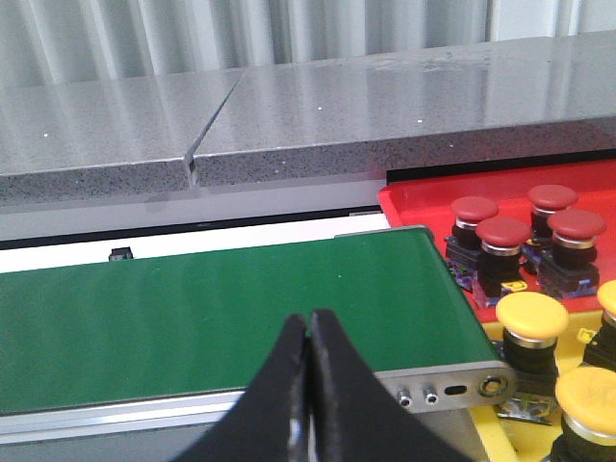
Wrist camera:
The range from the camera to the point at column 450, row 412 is 26.0 centimeters.
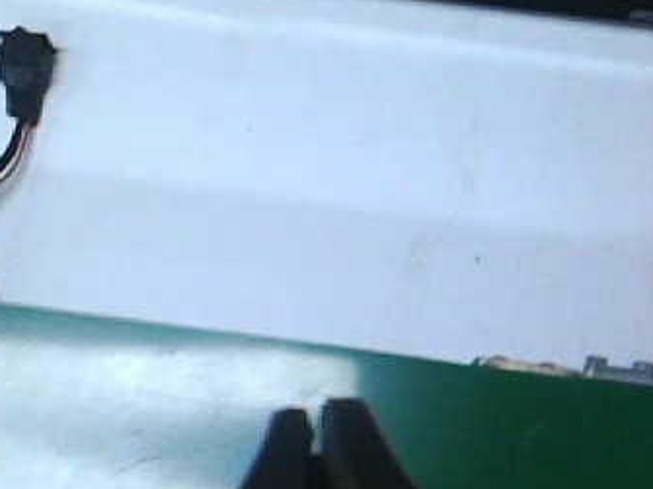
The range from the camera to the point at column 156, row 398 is 29.6 centimeters.
